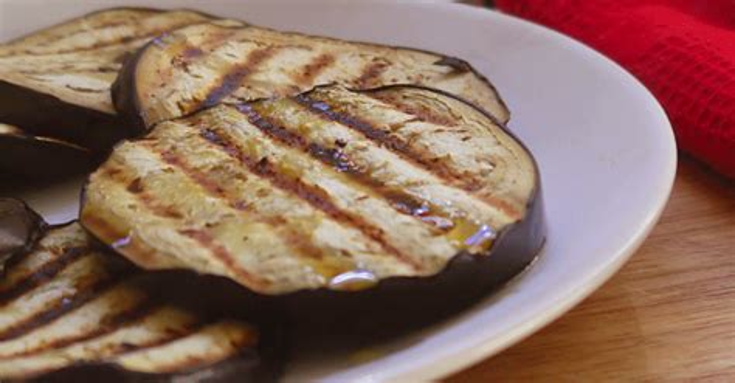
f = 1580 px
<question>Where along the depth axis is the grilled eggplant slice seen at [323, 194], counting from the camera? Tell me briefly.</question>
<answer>I'd say 0.312 metres.</answer>
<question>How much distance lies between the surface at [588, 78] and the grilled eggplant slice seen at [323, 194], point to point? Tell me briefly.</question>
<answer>0.105 metres or so.</answer>
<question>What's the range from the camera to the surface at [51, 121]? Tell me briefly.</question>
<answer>Approximately 0.364 metres.</answer>
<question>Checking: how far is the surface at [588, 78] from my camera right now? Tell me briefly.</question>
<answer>Around 0.391 metres.</answer>
